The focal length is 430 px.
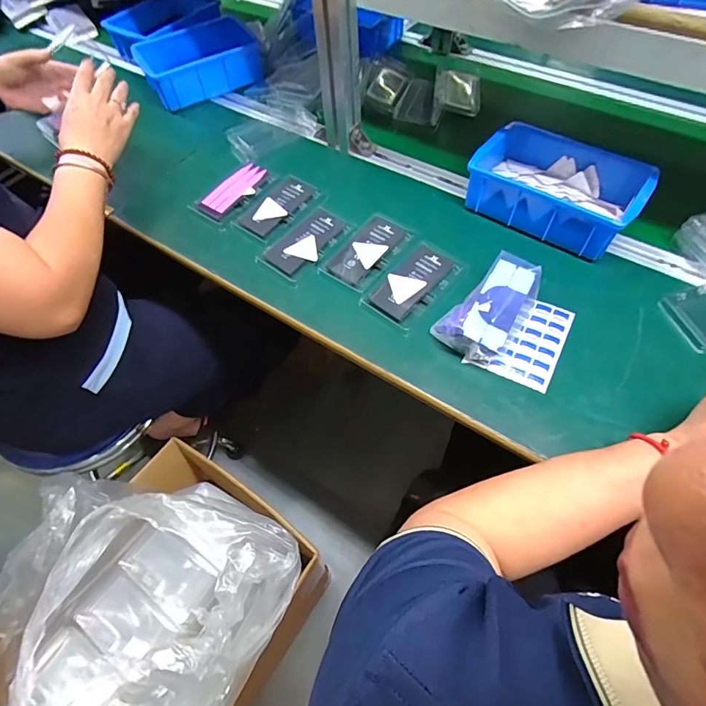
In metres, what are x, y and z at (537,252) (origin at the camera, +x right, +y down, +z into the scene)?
(0.229, -0.125, 0.538)

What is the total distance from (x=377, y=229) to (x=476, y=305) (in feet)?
0.60

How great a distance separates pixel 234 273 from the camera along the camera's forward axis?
21.90 inches

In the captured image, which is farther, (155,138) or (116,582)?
(155,138)

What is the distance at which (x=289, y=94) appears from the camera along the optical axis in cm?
69.4

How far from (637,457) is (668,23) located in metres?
0.38

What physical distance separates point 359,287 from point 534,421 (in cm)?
24.8

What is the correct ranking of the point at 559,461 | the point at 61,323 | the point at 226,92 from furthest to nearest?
1. the point at 226,92
2. the point at 61,323
3. the point at 559,461

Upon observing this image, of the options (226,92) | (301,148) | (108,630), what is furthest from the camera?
(226,92)

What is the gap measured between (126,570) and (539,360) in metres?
0.61

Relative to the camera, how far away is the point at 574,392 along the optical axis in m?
0.45

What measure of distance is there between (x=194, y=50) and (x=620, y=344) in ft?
2.87

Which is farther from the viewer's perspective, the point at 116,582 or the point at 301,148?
the point at 301,148

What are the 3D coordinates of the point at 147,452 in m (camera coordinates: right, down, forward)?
(-0.472, 0.229, 0.983)

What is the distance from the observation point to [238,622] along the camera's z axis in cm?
40.5

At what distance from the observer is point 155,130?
2.356ft

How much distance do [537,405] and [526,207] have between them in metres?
0.25

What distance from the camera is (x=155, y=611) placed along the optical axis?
560 millimetres

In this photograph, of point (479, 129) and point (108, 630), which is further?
point (479, 129)

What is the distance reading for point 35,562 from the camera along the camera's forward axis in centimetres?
59.3

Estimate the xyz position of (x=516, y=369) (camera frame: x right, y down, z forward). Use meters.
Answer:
(0.176, 0.017, 0.465)

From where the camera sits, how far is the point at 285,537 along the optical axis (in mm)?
432

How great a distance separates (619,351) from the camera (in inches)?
18.80
